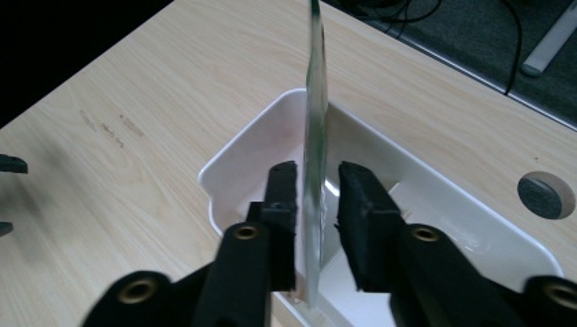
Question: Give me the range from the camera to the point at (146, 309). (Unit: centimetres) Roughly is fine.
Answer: approx. 5 centimetres

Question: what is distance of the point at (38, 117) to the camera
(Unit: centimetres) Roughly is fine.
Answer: approx. 40 centimetres

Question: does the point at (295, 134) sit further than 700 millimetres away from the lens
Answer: no

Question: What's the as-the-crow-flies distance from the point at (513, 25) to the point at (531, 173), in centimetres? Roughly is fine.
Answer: approx. 128 centimetres

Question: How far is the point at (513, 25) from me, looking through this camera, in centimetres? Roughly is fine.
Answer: approx. 121 centimetres

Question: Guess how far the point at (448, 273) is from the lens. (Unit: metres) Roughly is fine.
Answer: approx. 0.06 metres

